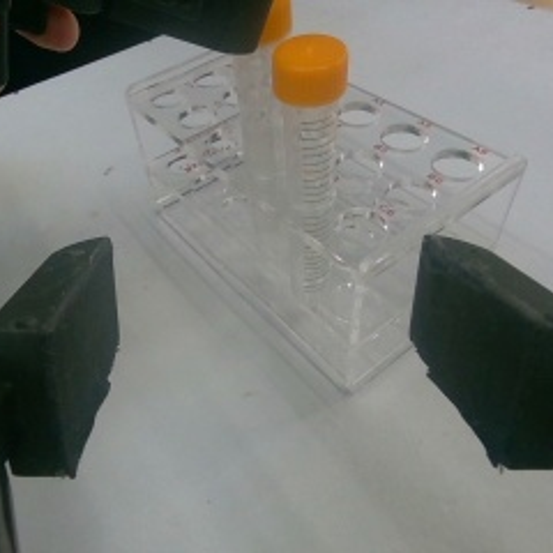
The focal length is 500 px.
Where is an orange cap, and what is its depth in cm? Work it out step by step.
Pixel: (309, 54)
Endpoints: (275, 70), (346, 70)
Size in pixels = 346 - 275 = 71 px
Physical size ≈ 1.9 cm
Distance = focal length × physical size / size in pixels = 500 × 1.9 / 71 = 13.4 cm
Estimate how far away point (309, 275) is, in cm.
19.1
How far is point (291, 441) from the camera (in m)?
0.190
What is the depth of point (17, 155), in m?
0.344
